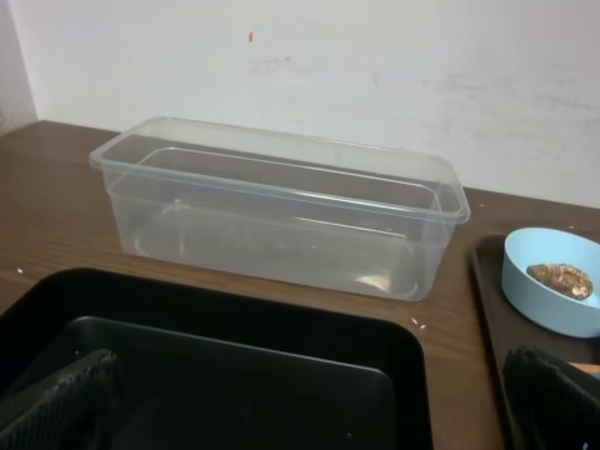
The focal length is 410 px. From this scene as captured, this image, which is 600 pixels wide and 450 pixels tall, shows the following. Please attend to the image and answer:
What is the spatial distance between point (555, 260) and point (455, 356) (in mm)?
175

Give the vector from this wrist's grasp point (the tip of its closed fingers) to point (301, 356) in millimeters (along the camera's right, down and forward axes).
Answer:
(-1, 63, 204)

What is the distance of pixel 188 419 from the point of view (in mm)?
253

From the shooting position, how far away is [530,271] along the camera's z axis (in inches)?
14.79

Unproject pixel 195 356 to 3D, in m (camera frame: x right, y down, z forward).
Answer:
(-0.075, 0.095, 0.294)

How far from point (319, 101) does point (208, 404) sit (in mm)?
435

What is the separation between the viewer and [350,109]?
571mm

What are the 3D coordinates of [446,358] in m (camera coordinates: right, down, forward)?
(0.115, 0.104, 0.312)

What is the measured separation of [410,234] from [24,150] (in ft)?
1.76

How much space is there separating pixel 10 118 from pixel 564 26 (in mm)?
774

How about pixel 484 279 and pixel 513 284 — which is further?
pixel 484 279

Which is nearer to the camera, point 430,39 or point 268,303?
point 268,303

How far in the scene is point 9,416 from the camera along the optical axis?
65 mm

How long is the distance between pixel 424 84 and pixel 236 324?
0.41 m

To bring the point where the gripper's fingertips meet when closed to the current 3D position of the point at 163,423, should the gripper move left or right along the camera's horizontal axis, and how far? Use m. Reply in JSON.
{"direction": "left", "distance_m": 0.086}

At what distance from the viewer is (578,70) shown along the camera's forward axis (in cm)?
49.4

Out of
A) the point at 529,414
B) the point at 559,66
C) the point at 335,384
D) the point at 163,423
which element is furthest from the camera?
the point at 559,66

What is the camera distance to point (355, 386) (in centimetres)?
28.1

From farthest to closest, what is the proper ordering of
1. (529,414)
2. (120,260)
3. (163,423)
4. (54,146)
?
(54,146), (120,260), (163,423), (529,414)

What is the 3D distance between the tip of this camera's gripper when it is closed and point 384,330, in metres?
0.20

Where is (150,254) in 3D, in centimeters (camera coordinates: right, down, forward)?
(-13.9, 2.7, 38.3)

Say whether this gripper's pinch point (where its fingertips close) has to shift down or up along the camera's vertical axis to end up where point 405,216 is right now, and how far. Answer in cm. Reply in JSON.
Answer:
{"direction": "up", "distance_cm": 4.0}

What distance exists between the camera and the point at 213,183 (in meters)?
0.32

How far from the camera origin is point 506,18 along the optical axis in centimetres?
48.2

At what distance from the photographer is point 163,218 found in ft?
1.17

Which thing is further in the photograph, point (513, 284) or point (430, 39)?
point (430, 39)

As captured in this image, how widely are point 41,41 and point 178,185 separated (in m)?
0.47
